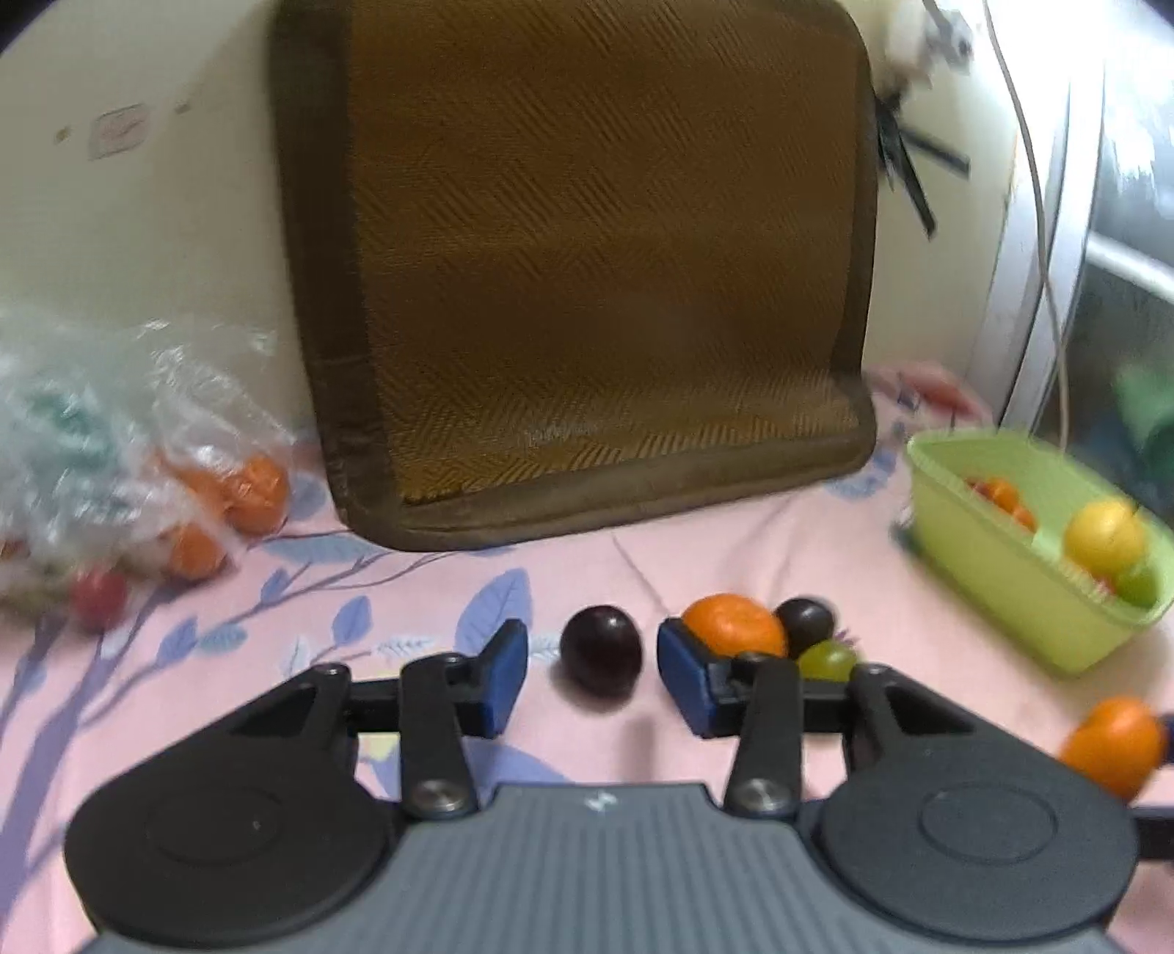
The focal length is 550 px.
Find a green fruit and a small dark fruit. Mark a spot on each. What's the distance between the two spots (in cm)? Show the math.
Green fruit: at (829, 660), depth ≈ 16.3 cm
Small dark fruit: at (601, 650), depth ≈ 15.7 cm
Gap across the image ≈ 7.5 cm
Depth gap = 16.3 − 15.7 = 0.6 cm
Total distance = √(gap across the image² + depth gap²) = √(7.5² + 0.6²) = 7.5 cm
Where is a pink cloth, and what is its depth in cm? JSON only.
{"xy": [312, 594], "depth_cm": 20.2}
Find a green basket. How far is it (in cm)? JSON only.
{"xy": [1017, 577], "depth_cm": 19.3}
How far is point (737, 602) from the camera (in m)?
0.18
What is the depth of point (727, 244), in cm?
29.7
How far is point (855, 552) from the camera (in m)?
0.26
